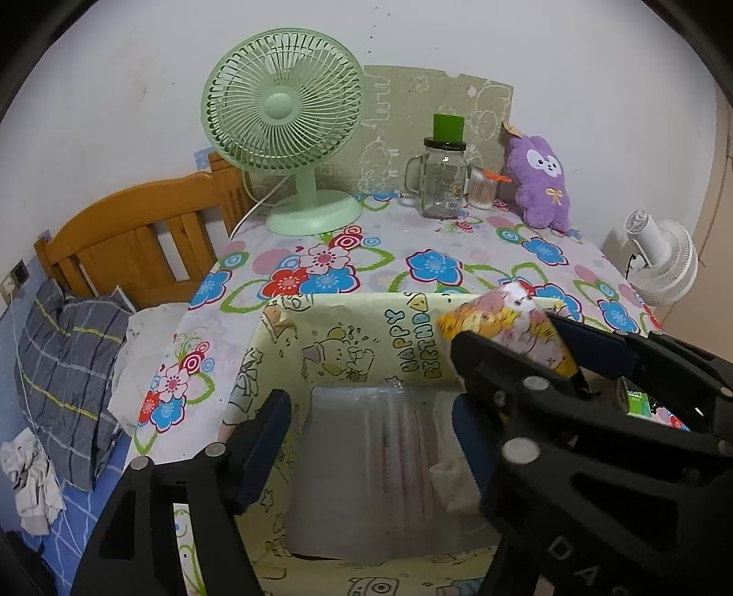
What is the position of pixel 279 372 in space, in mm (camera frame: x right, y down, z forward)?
(-53, 30, 160)

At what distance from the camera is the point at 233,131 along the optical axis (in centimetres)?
27.3

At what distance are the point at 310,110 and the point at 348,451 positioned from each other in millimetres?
360

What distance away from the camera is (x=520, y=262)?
376mm

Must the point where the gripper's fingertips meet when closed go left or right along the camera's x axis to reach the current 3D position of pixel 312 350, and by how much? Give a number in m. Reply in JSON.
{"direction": "left", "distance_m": 0.039}

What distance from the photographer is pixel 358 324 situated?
0.17m

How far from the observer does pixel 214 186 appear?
1.575 ft

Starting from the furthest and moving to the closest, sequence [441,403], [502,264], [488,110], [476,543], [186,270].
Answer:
1. [186,270]
2. [488,110]
3. [502,264]
4. [441,403]
5. [476,543]

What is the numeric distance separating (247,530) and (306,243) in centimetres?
38.7

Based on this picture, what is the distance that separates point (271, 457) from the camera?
0.281ft

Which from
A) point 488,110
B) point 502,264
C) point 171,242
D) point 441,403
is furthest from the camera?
point 171,242

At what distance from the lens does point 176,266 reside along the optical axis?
637mm

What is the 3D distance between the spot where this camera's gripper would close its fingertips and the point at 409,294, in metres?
0.07

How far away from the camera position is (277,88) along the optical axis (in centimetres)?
23.5

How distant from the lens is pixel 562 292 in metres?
0.33

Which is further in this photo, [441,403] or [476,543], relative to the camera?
[441,403]

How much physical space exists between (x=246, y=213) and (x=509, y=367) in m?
0.61

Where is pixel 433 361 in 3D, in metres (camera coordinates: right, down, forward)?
(0.045, 0.029, 0.193)

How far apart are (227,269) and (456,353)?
36.9 cm

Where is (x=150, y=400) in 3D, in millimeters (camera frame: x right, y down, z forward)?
(-223, 81, 215)

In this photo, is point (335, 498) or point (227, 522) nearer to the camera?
point (227, 522)

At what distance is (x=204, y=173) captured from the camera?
0.46 metres

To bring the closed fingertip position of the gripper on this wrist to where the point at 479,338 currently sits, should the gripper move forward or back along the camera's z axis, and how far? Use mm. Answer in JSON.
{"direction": "back", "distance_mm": 31}

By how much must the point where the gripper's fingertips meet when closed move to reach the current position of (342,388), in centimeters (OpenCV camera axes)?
(-2.1, 1.8, 8.5)

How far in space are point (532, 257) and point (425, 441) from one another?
0.35 m

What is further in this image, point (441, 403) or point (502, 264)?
point (502, 264)

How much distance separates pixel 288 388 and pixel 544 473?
15.8 centimetres
